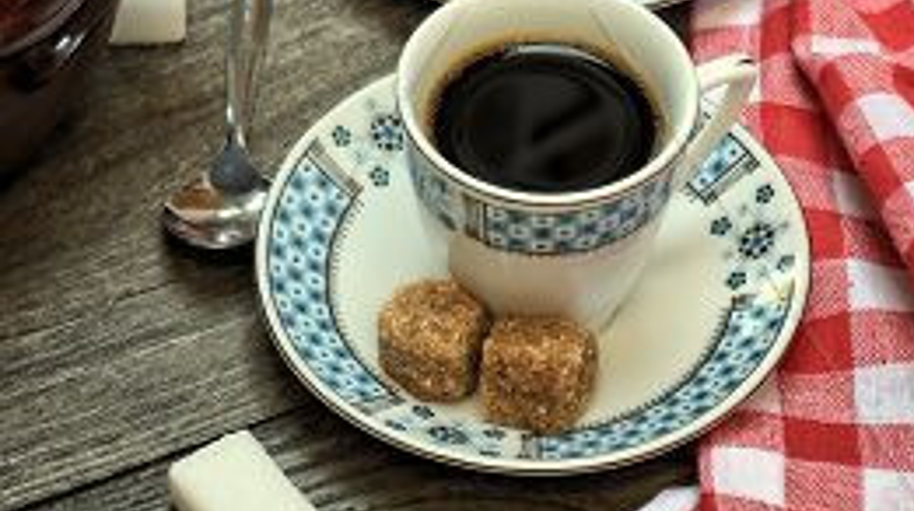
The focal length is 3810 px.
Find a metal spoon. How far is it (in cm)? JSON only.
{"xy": [232, 169], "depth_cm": 83.2}
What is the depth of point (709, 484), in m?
0.78
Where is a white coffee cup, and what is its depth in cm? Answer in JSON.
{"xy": [569, 225], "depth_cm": 77.9}
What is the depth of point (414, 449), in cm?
78.0
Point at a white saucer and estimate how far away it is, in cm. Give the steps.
Location: (642, 351)
Endpoints: (257, 267), (796, 323)
Size in pixels = √((796 − 257)² + (323 − 267)²) = 542 px
Physical size ≈ 11.6 cm
Depth = focal length × physical size / size in pixels = 3810 × 11.6 / 542 = 81.5 cm
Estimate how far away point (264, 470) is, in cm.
78.0
